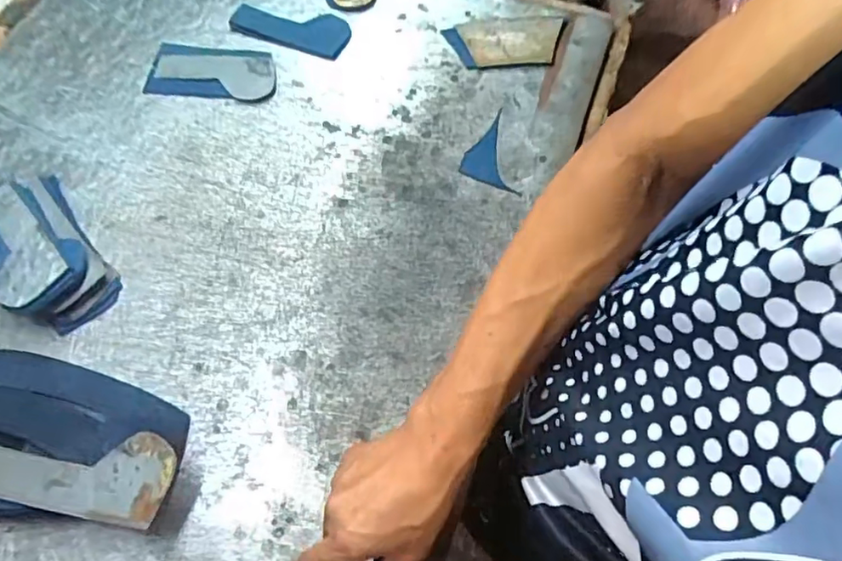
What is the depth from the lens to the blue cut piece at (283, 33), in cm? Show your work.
Edge pixels: (236, 10), (348, 43)
Real size parallel to the image plane ≈ 13.2 cm
Size in the image = √((348 − 236)² + (43 − 10)²) = 117 px
Focal length ≈ 570 px
Depth = focal length × real size / size in the image = 570 × 13.2 / 117 = 64.3 cm
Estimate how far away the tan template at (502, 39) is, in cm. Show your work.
Edge pixels: (442, 36), (564, 28)
Real size parallel to the image plane ≈ 13.5 cm
Size in the image = √((564 − 442)² + (36 − 28)²) = 122 px
Depth = focal length × real size / size in the image = 570 × 13.5 / 122 = 63.1 cm
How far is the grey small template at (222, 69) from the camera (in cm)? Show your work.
Edge pixels: (157, 77), (276, 77)
Real size parallel to the image plane ≈ 12.8 cm
Size in the image = 276 − 157 = 119 px
Depth = focal length × real size / size in the image = 570 × 12.8 / 119 = 61.3 cm
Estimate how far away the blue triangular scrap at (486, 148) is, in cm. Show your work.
Edge pixels: (499, 110), (517, 195)
Real size parallel to the image plane ≈ 8.8 cm
Size in the image = √((517 − 499)² + (195 − 110)²) = 87 px
Depth = focal length × real size / size in the image = 570 × 8.8 / 87 = 57.7 cm
